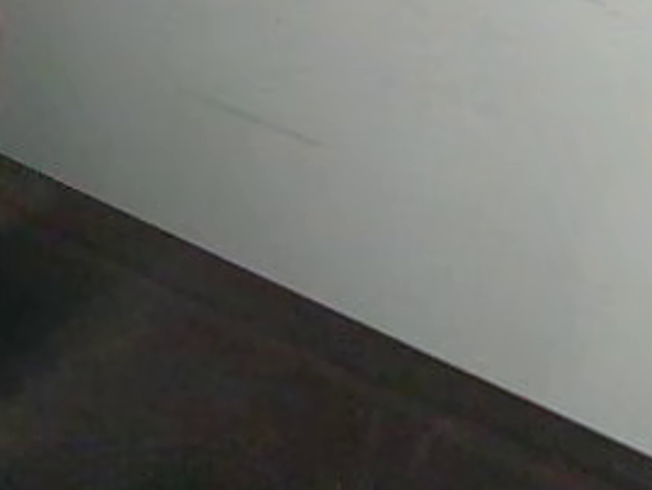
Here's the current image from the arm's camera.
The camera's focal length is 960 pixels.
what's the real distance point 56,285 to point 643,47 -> 0.438 m.
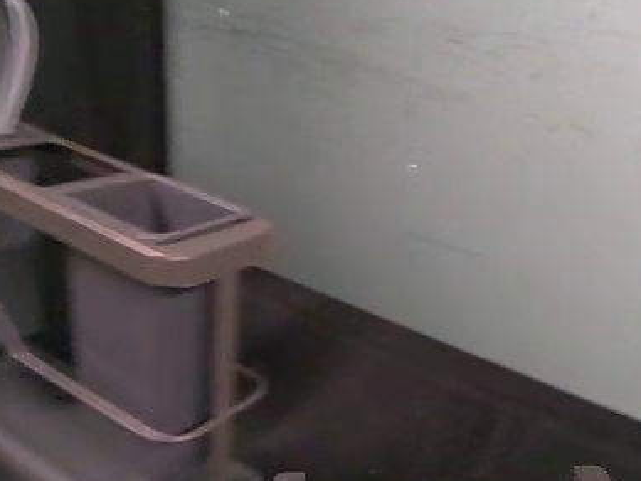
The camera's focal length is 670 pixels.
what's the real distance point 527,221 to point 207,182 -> 0.515 m.
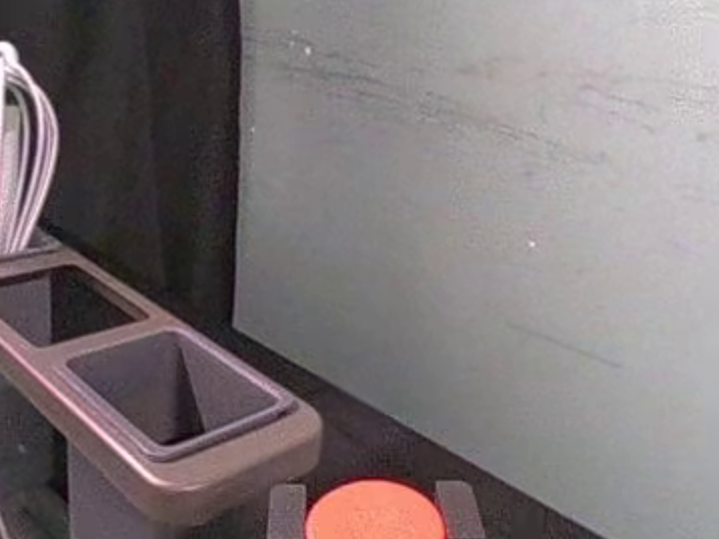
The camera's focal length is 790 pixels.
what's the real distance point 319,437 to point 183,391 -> 0.067 m.
